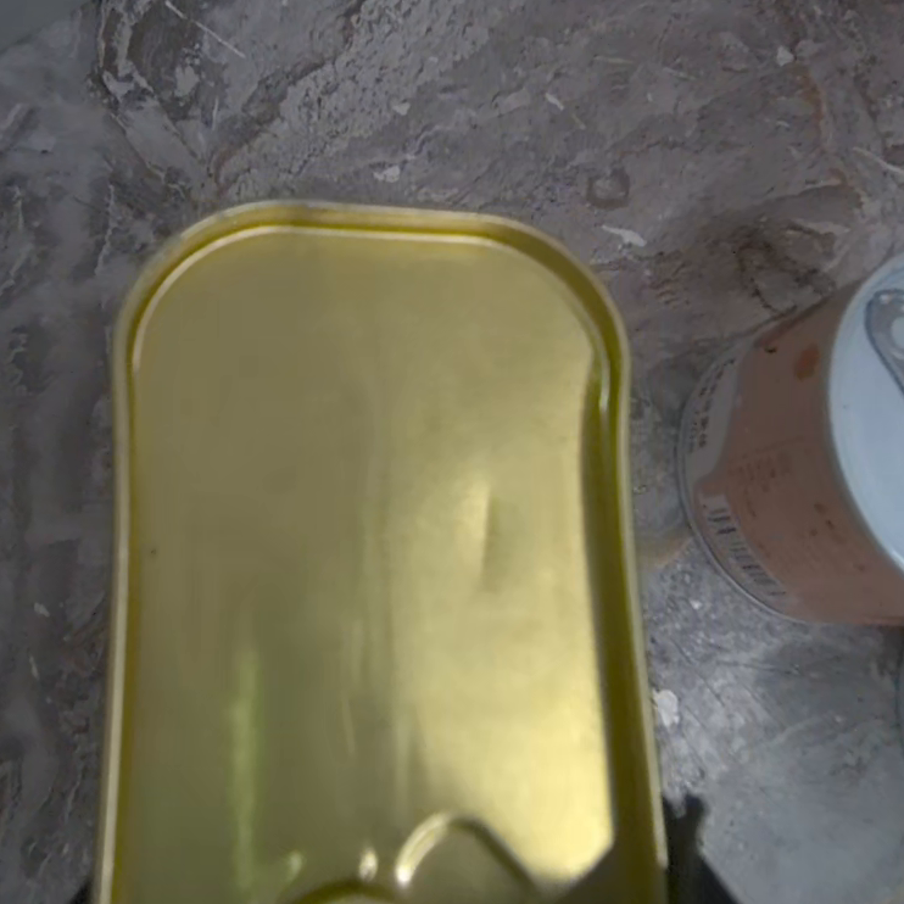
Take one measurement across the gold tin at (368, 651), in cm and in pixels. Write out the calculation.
True size ≈ 5.2 cm
Endpoints: (111, 651), (642, 651)
Apparent size = 642 − 111 = 531 px
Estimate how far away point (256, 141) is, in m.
0.22
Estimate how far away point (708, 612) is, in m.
0.21
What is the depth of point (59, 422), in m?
0.20
